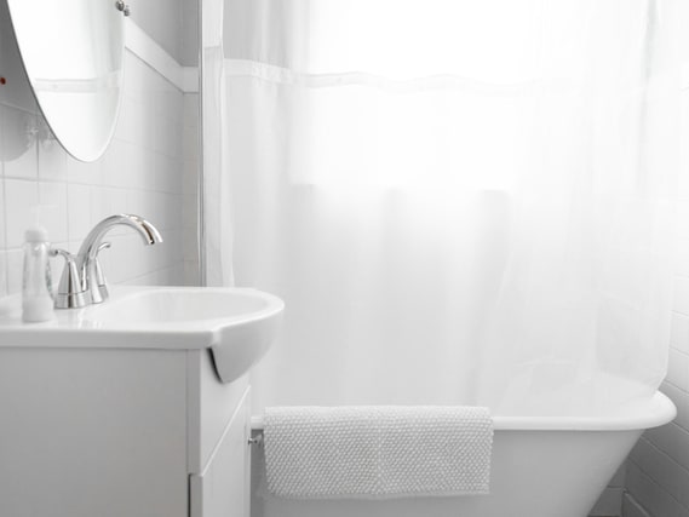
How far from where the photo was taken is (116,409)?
0.99 metres

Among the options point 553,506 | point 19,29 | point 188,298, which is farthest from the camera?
point 553,506

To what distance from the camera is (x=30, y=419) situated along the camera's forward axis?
3.22 feet

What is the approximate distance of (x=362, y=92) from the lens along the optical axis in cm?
184

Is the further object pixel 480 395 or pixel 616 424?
pixel 480 395

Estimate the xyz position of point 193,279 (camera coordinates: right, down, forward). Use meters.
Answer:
(-0.58, 0.08, 2.37)

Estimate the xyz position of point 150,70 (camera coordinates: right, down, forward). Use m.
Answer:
(-0.61, -0.60, 1.97)

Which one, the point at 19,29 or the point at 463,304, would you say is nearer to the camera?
the point at 19,29

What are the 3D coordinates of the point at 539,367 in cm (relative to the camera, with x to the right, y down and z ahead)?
(62, 35, 194)

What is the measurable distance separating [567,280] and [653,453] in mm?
768

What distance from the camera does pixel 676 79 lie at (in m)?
1.84

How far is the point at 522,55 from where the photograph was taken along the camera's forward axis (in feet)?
6.14

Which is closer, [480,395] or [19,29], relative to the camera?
[19,29]

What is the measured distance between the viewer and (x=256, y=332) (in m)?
1.10

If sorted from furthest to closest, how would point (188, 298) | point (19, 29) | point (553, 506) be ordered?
point (553, 506) → point (188, 298) → point (19, 29)

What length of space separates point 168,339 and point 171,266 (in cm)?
133

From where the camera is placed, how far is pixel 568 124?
6.17 feet

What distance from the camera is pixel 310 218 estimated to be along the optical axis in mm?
1871

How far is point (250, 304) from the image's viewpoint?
1.38 metres

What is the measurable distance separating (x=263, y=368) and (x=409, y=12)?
1.16m

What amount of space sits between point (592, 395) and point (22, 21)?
180cm

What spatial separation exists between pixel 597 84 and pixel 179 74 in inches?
57.7

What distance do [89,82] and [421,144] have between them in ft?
3.12
